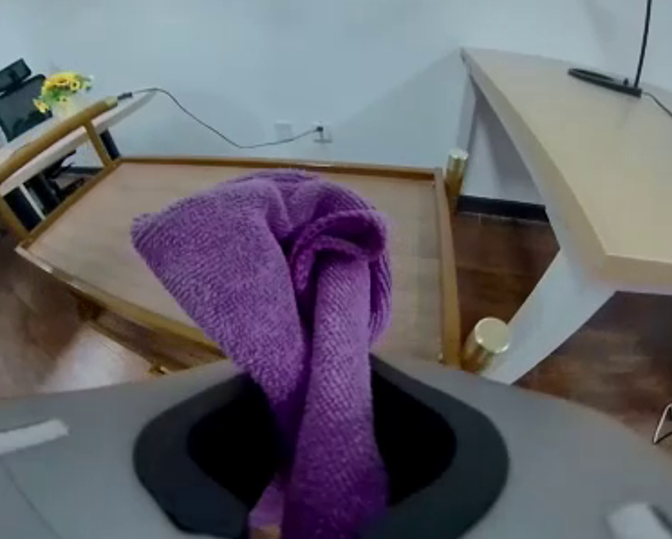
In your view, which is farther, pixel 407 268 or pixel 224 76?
pixel 224 76

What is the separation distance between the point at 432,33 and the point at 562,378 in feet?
3.94

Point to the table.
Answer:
[634,187]

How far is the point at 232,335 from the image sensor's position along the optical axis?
0.08 m

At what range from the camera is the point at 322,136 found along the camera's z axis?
108.2 centimetres

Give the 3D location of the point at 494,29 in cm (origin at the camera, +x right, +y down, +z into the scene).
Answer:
(50.7, -71.9, 57.4)

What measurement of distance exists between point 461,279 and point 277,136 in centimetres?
100.0

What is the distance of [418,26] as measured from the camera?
64.7 cm

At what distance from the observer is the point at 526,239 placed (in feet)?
3.27

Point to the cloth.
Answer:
(289, 308)

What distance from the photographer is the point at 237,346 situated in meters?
0.08

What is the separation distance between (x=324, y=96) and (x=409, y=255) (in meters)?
0.97

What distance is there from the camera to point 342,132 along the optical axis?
1.04m

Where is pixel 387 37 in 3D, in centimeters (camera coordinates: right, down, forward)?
(17.9, -77.1, 70.5)

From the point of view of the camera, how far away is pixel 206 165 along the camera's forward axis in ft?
1.32

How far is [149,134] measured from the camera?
1.33 metres

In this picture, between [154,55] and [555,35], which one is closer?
[555,35]

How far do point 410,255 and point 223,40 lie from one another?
1234 millimetres

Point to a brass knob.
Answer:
[485,340]

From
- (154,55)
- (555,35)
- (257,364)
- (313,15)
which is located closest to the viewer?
(257,364)
